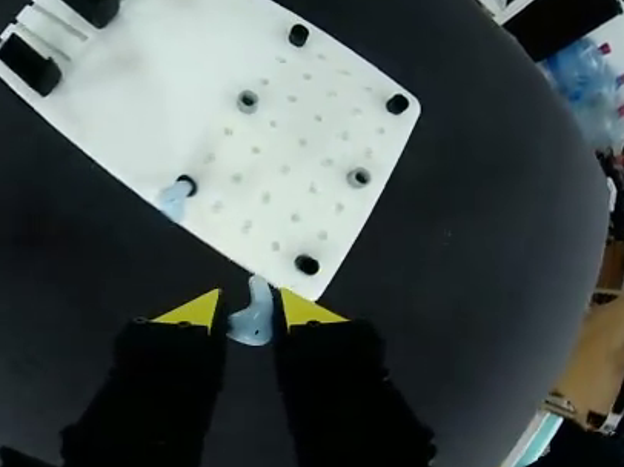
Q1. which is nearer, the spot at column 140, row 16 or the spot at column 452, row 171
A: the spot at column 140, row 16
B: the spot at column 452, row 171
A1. A: the spot at column 140, row 16

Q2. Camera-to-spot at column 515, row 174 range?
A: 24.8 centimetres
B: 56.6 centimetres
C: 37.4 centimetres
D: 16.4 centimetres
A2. A: 24.8 centimetres

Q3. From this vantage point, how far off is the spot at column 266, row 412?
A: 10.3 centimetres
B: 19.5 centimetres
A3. B: 19.5 centimetres

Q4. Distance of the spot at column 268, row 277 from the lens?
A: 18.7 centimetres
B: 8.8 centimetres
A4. A: 18.7 centimetres

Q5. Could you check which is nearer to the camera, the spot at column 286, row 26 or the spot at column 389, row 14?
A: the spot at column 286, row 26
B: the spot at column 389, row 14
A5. A: the spot at column 286, row 26

